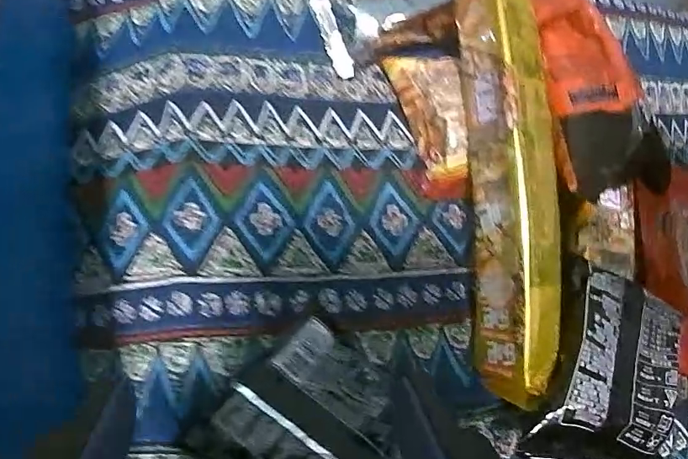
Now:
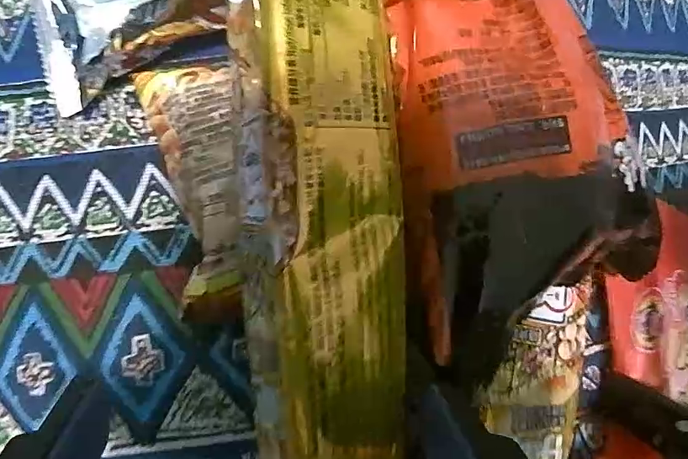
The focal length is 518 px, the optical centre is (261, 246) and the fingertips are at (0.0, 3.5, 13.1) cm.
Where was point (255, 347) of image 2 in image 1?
[482, 188]
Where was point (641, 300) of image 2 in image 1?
[660, 209]
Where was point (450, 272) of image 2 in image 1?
[572, 151]
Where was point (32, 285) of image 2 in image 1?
[326, 171]
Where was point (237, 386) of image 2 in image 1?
[447, 239]
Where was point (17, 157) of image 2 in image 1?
[311, 96]
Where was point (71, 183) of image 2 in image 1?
[346, 115]
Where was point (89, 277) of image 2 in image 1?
[361, 170]
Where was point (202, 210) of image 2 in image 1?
[444, 125]
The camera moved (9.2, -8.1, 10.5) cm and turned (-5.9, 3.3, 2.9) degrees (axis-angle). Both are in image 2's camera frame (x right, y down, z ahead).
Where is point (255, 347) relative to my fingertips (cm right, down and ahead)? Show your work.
Match in image 1: (482, 188)
Lens distortion: noticeable, but triangulation still works here
Corrected for the turn = (482, 188) rotated by (5.9, -3.3, -2.9) degrees = (447, 125)
Disparity in y = 125 - 347 = -222 px
Pixels from centre = 125 - 246 = -121 px
Depth = (focal length × move down - pixels from centre × move ahead) / disparity = (518 × (-8.1) - (-121) × 10.5) / (-222) = (-4195.8 - (-1270.5)) / (-222) = -2925.3 / (-222) = 13.2 cm
Right of the camera = (x - centre x) × depth / focal length = (255 - 261) × 13.2 / 518 = -0.2 cm
Down from the camera = (y - centre y) × depth / focal length = (347 - 246) × 13.2 / 518 = 2.6 cm
From the fingertips = (right, down, depth) - fingertips = (-0.2, 2.6, 13.2) - (0.0, 3.5, 13.1) = (-0.2, -0.9, 0.1) cm
If I closed now, would that point be between the fingertips? yes
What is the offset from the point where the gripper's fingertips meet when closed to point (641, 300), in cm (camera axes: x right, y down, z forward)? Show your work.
Match in image 1: (660, 209)
Lens distortion: too large to triangulate
Estimated depth ≈ 15.7 cm
Right of the camera ≈ 14.5 cm
Down from the camera ≈ 2.0 cm
From the fingertips = (right, down, depth) - fingertips = (14.5, 2.0, 15.7) - (0.0, 3.5, 13.1) = (14.5, -1.5, 2.6) cm
If I closed now, would that point be between the fingertips? no
